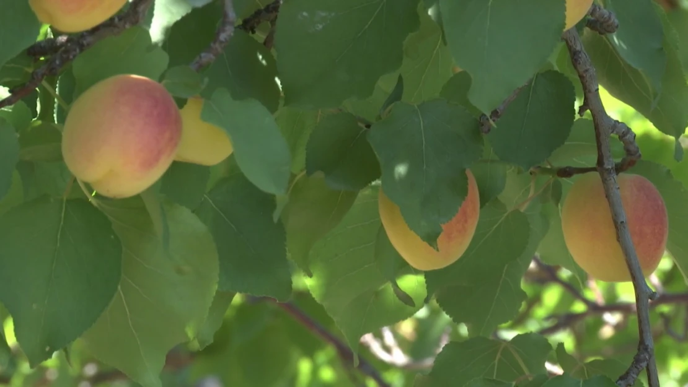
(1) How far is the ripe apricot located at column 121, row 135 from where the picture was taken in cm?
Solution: 40.3 cm
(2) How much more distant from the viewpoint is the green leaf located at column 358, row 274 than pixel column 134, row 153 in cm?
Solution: 14.1 cm
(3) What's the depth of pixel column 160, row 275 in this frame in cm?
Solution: 44.9 cm
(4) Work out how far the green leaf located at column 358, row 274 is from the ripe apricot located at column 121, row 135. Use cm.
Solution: 16.9 cm
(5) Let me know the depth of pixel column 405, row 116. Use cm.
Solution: 45.7 cm
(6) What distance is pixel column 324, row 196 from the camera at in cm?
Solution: 49.3 cm
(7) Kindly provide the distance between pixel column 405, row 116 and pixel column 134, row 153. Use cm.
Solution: 10.7 cm
